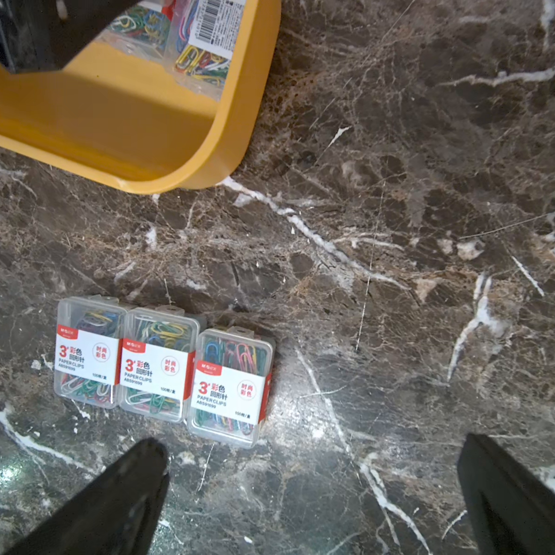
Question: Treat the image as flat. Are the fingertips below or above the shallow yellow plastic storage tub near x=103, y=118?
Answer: below

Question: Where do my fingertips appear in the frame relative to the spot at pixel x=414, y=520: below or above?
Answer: above

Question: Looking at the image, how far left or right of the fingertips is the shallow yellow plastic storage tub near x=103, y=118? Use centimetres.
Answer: left: 15.3

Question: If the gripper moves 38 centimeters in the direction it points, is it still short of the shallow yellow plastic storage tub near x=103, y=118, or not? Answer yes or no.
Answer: no

